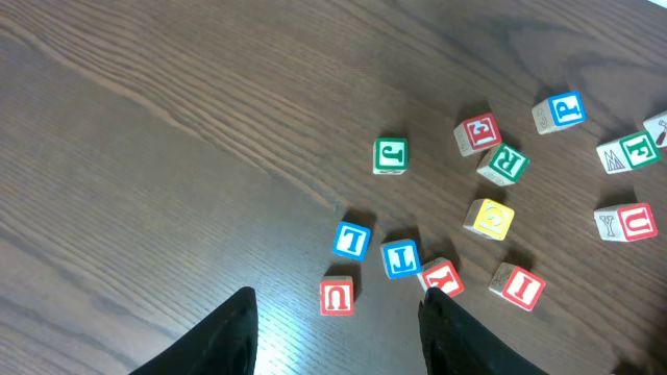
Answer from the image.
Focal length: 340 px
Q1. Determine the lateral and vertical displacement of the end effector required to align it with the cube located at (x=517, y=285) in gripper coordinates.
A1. In gripper coordinates, pointing the fingers straight at the cube located at (x=517, y=285) calls for a shift of 16.4 cm to the right and 14.0 cm down.

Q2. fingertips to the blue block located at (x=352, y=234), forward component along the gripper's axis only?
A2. About 19.1 cm along the axis.

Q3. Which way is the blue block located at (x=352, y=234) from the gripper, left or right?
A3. Right, no doubt.

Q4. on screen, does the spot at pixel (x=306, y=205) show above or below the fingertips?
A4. The spot at pixel (x=306, y=205) appears above the fingertips in the 2D image.

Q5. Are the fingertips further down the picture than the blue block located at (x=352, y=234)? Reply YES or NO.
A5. YES.

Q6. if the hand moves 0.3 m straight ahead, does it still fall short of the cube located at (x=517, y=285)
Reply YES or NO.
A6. NO

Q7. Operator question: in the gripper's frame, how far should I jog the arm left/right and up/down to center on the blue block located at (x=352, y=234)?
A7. Shift 1.6 cm to the right and 10.4 cm down.

